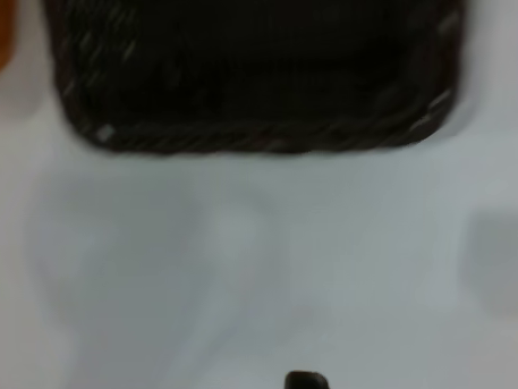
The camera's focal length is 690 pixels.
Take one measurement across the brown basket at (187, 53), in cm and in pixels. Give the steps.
Real size ≈ 21.8 cm
Opposite edges: (53, 54), (459, 54)
Size in the image = 459 - 53 = 406 px
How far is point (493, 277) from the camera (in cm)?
38.5
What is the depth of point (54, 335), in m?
0.514
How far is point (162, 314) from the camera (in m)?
0.474
